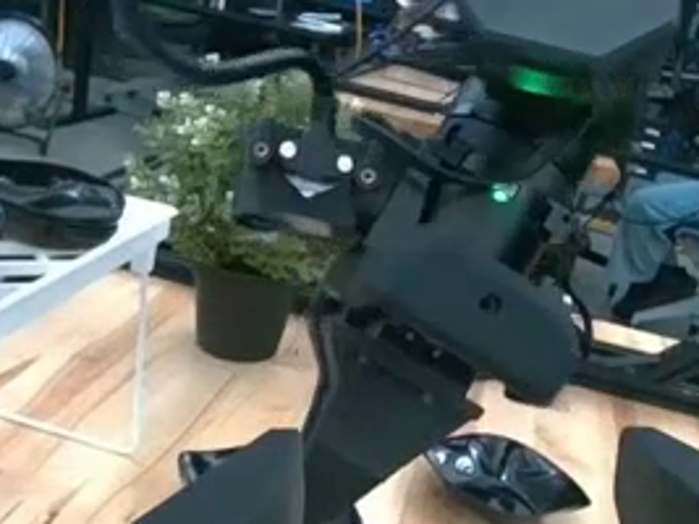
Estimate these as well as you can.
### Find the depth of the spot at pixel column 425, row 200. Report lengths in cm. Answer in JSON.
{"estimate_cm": 28.7}

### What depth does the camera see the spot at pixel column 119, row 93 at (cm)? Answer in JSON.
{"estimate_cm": 467.8}

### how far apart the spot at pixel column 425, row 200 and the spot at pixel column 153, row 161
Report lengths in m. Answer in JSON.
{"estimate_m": 0.365}

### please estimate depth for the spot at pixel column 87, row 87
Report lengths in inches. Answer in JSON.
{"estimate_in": 177.1}

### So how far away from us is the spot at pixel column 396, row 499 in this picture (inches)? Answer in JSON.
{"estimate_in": 20.7}

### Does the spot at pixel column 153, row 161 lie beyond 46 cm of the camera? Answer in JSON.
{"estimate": true}

